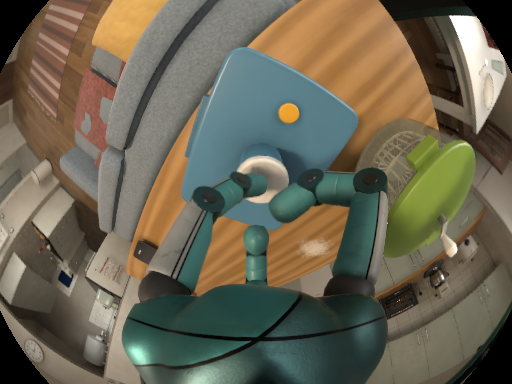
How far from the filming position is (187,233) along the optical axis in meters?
0.063

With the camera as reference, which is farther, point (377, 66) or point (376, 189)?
point (377, 66)

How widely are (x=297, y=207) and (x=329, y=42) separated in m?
0.255

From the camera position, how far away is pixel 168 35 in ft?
0.697

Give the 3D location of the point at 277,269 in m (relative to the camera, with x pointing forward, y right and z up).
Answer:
(0.539, 0.074, -0.266)

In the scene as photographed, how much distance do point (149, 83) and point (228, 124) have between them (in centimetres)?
32.4

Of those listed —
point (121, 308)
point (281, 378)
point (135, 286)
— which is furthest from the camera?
point (135, 286)

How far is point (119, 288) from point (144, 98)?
250.8 cm

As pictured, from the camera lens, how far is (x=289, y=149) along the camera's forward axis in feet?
0.570

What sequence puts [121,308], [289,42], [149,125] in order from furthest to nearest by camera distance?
1. [121,308]
2. [149,125]
3. [289,42]

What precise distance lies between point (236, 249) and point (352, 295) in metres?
0.450

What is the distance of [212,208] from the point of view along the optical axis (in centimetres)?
8.2

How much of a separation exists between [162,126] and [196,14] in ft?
0.973

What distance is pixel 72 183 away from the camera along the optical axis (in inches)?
54.85

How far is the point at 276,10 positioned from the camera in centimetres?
21.7

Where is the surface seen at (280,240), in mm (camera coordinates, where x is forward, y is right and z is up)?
(433, 65, -128)

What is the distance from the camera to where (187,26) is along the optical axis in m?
0.220

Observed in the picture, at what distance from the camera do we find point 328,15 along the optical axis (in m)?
0.135

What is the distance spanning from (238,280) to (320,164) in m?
0.581

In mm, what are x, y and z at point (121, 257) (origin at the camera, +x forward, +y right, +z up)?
(1806, -1965, -957)

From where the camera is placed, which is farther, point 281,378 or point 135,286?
point 135,286

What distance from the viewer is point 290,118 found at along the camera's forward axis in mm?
149

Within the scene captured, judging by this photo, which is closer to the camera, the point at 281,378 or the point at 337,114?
the point at 281,378
